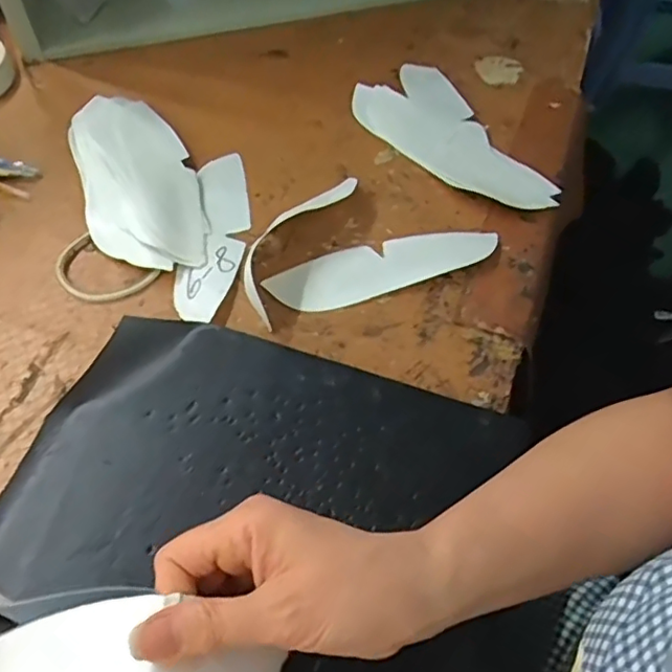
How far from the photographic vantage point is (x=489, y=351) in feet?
1.603

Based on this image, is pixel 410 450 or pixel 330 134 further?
pixel 330 134

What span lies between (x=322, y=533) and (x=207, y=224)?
344 mm

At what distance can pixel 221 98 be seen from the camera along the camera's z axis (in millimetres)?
655

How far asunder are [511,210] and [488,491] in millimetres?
303

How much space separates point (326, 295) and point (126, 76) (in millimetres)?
362

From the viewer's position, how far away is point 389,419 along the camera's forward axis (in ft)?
1.413

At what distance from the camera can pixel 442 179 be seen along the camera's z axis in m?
0.572

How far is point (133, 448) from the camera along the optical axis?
419mm

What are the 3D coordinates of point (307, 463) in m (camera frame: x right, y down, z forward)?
(-0.019, 0.084, 0.414)

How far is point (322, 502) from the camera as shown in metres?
0.402

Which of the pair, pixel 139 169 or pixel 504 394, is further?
pixel 139 169

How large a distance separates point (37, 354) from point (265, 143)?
295 mm

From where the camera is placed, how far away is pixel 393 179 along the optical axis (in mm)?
589

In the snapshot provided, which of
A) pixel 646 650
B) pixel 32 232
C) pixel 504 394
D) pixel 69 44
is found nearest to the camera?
pixel 646 650

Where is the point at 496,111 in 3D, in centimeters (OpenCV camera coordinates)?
(16.8, -23.4, 65.3)

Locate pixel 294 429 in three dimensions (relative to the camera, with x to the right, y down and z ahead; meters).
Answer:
(-0.028, 0.064, 0.431)

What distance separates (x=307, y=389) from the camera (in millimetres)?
444

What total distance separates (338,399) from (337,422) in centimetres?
1.7

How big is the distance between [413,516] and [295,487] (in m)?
0.078

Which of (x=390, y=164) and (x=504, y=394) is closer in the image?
(x=504, y=394)

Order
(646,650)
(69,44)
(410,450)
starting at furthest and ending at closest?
(69,44), (410,450), (646,650)

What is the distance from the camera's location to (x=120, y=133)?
57.8 centimetres
